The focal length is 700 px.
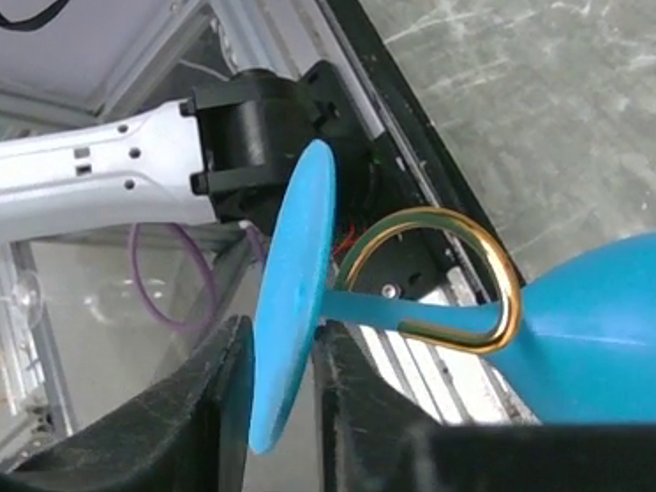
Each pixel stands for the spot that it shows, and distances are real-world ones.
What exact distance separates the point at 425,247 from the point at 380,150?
84 millimetres

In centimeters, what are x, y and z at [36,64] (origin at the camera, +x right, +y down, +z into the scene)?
(-28.6, -17.8, 66.9)

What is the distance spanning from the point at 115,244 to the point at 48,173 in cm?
45.3

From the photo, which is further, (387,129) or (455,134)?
(387,129)

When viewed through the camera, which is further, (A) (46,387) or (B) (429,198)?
(A) (46,387)

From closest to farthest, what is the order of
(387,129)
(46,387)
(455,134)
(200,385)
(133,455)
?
(133,455), (200,385), (455,134), (387,129), (46,387)

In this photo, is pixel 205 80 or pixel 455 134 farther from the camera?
pixel 205 80

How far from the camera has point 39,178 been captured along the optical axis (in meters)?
0.373

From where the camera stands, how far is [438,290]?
46.2cm

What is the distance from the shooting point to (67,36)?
0.658m

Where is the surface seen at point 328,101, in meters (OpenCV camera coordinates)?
(0.000, -0.108, 0.520)

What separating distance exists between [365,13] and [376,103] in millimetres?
72

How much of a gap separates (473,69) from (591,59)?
0.254 ft

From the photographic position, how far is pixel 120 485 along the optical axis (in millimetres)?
61

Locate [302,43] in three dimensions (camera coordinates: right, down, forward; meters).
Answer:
(-0.021, -0.162, 0.554)

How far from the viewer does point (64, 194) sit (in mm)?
375

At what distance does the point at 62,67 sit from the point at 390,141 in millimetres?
380

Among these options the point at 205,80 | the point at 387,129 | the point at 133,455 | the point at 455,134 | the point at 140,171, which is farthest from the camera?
the point at 205,80

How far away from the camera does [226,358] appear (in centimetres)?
12.5

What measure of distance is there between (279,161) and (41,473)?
32.3 centimetres

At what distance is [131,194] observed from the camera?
1.248 ft

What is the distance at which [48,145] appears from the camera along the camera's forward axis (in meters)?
0.379

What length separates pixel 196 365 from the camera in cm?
11.3
